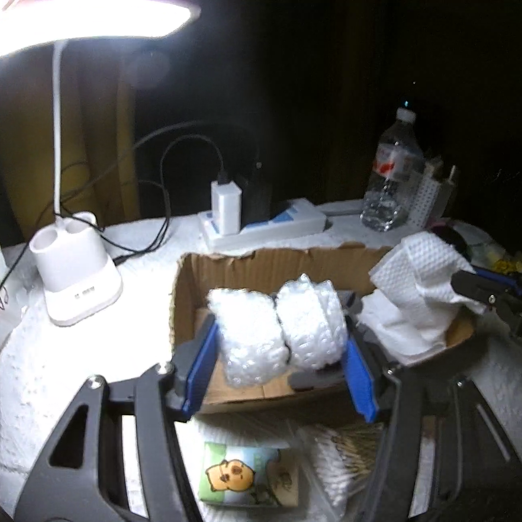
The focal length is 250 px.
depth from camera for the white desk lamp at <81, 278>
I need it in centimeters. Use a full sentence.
The white desk lamp at <81, 278> appears at a camera distance of 21.9 cm.

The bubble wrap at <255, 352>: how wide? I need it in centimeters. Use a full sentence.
A grasp on the bubble wrap at <255, 352> requires a jaw opening of about 2.7 cm.

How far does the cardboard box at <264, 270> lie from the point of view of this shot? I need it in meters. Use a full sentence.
The cardboard box at <264, 270> has a depth from the camera of 0.230 m.

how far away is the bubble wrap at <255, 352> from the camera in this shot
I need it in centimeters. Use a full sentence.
From where the picture was taken, the bubble wrap at <255, 352> is about 9.6 cm away.

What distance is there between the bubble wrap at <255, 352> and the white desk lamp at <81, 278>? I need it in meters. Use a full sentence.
The Euclidean distance from the bubble wrap at <255, 352> to the white desk lamp at <81, 278> measures 0.250 m.

